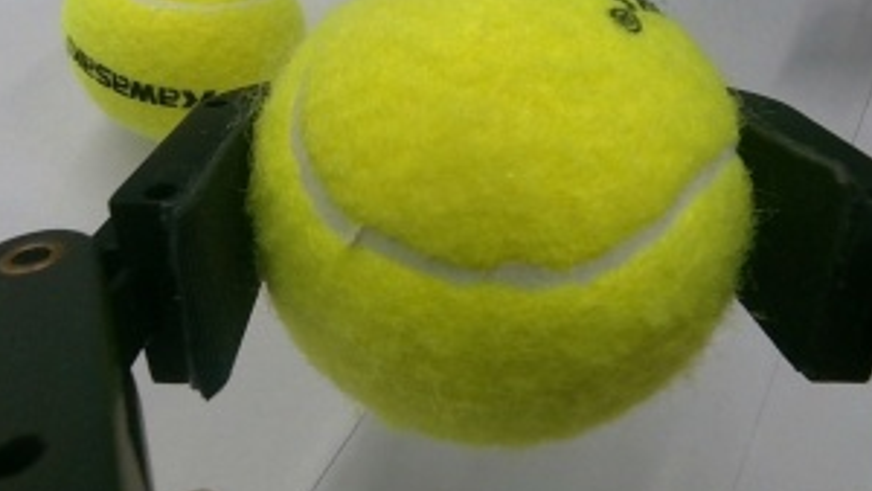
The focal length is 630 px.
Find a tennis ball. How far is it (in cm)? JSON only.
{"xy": [501, 199], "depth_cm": 7.4}
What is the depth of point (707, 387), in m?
0.18
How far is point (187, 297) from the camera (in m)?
0.08
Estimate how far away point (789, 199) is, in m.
0.09
